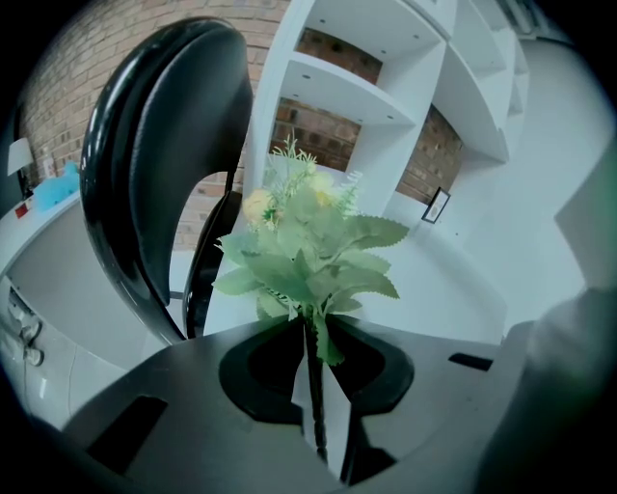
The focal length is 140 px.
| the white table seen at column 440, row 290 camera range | 8 inches |
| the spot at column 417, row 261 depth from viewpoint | 10 inches |
